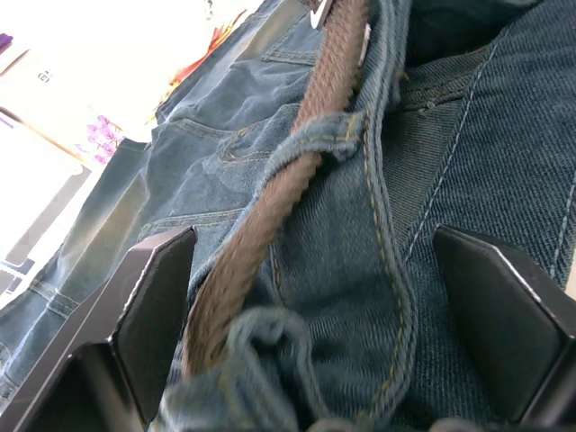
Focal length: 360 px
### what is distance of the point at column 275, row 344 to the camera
roughly 7.4 centimetres

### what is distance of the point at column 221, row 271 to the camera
roughly 8.4 centimetres

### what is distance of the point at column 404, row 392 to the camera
roughly 7.4 centimetres

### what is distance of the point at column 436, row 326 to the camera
roughly 8.3 centimetres

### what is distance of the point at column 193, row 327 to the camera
roughly 8.2 centimetres

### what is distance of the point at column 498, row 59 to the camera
roughly 12.2 centimetres

